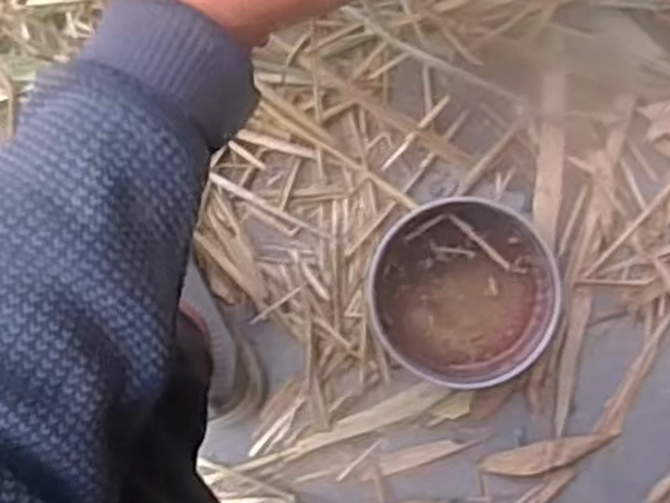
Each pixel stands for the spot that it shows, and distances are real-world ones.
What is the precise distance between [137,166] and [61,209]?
3.1 centimetres

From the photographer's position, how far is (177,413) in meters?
0.434

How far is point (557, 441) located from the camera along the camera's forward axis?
0.806m

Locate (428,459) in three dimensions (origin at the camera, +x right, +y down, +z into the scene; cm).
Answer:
(8.9, 19.8, 84.5)

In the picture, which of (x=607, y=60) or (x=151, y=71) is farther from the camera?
(x=607, y=60)

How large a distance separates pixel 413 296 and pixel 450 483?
19.6 cm

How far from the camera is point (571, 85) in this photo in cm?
77.5

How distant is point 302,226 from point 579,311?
0.879 feet

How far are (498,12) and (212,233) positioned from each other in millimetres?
331

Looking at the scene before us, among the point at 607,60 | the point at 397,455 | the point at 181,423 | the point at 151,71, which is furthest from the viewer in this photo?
the point at 397,455

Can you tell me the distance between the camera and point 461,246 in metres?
0.798

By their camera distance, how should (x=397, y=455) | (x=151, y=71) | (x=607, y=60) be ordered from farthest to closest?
(x=397, y=455) → (x=607, y=60) → (x=151, y=71)

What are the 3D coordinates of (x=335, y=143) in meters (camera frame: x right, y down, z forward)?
(0.000, -0.102, 0.824)

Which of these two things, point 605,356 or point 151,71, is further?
point 605,356

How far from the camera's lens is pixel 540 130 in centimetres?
79.2

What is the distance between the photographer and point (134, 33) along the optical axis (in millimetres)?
315

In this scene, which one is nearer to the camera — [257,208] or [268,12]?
[268,12]

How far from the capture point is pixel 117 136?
0.308 metres

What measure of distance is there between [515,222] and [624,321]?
13.8 centimetres

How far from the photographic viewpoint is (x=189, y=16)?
0.315m

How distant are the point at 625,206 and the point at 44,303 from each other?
0.616m

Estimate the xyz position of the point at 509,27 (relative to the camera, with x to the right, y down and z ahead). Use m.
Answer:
(0.147, -0.188, 0.733)

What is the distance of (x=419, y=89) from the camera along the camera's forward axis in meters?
0.814
